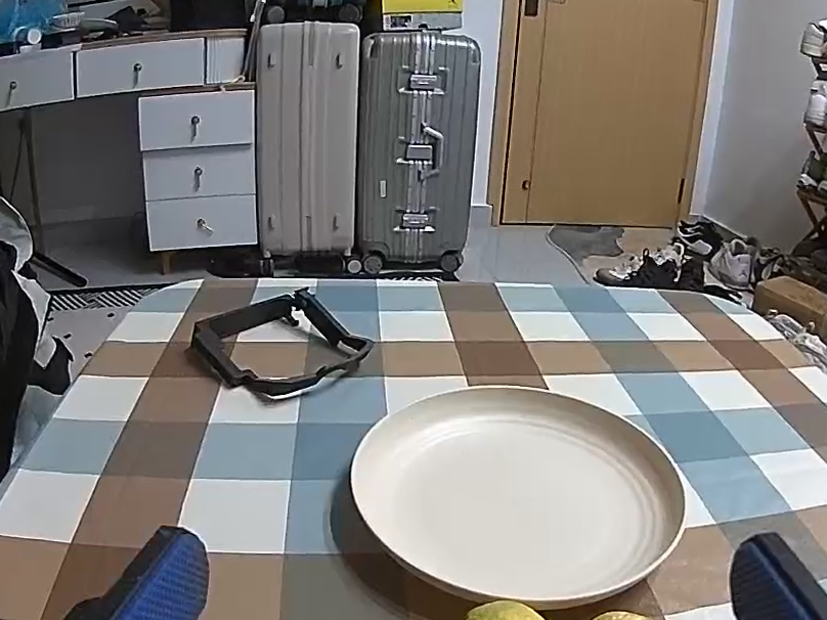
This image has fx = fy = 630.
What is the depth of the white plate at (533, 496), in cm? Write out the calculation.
Real size ≈ 19.5 cm
Opposite edges: (350, 478), (684, 513)
Size in the image = √((684 - 350)² + (513 - 478)²) = 336 px
Distance = focal length · real size / size in the image = 630 · 19.5 / 336 = 36.6 cm
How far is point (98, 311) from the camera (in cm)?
155.3
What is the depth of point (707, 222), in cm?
256.0
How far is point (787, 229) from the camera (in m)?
2.123
